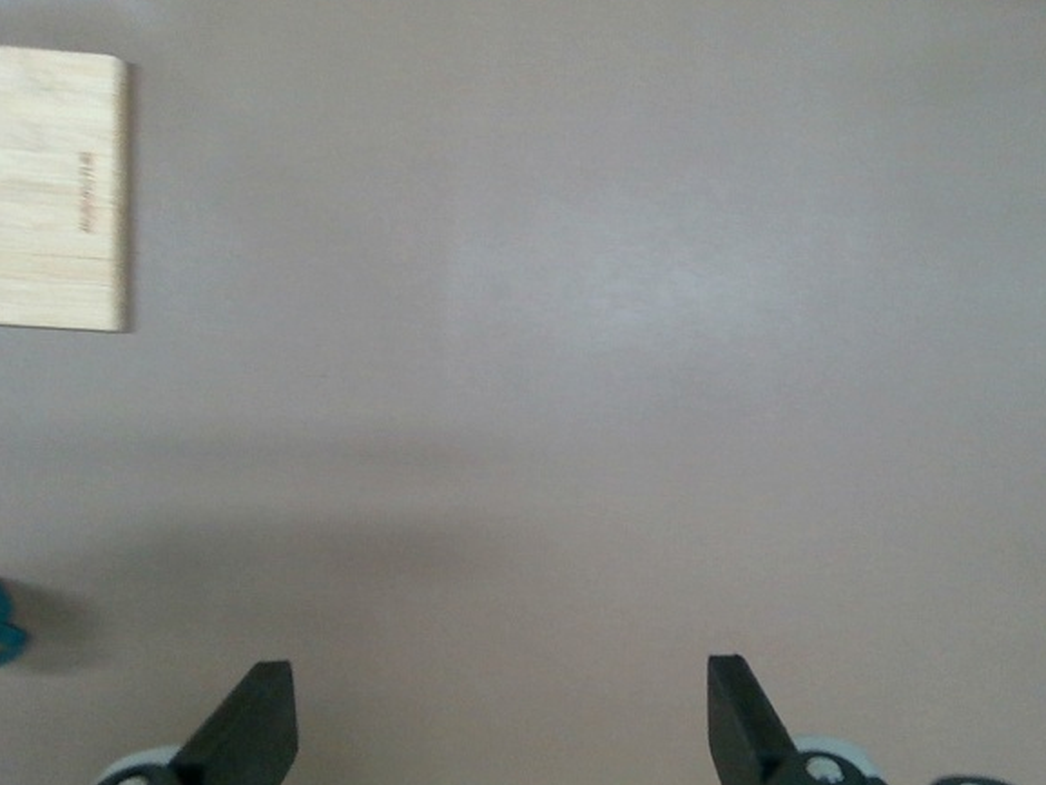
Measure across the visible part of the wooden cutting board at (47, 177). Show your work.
Actual size ~ 23.7 cm
Edges: (47, 51), (47, 325)
Size in pixels = 325 - 51 = 274 px
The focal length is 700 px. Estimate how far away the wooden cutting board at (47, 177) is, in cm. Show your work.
Depth = focal length * actual size / size in pixels = 700 * 23.7 / 274 = 60.5 cm
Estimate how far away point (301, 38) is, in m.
0.618
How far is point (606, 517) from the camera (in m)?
0.660
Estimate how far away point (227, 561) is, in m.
0.655
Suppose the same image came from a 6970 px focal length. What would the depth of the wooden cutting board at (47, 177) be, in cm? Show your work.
Depth = focal length * actual size / size in pixels = 6970 * 23.7 / 274 = 602.9 cm
